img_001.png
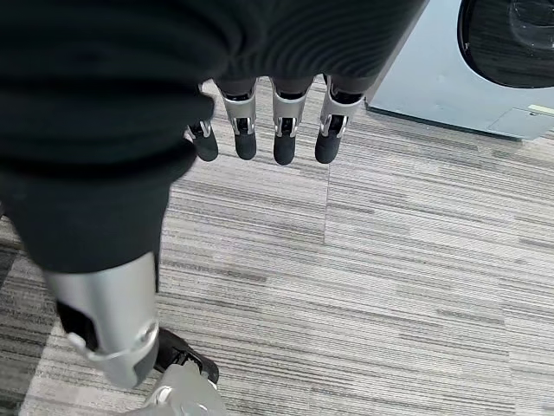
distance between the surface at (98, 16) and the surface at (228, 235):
60.3 cm
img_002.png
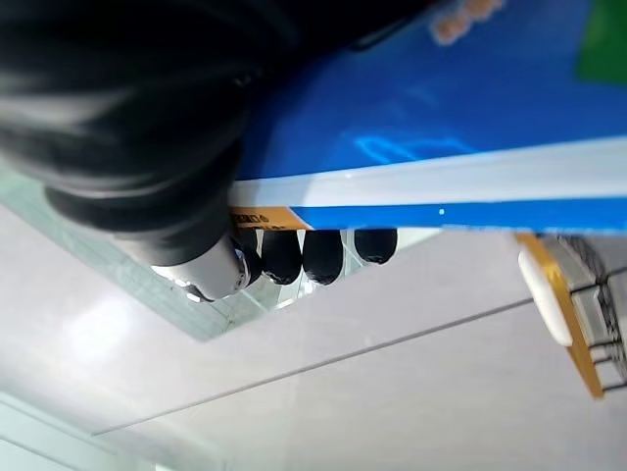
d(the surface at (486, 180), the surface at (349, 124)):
2.7 cm
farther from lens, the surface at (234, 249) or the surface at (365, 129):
The surface at (234, 249)
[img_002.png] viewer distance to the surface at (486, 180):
5.4 cm
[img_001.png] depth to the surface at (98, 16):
4.3 cm
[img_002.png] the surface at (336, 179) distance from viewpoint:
6.7 cm
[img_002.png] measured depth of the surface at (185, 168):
6.5 cm
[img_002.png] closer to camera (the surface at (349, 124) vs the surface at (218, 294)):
The surface at (349, 124)
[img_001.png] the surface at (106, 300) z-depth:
6.1 cm
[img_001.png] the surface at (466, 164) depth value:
78.8 cm
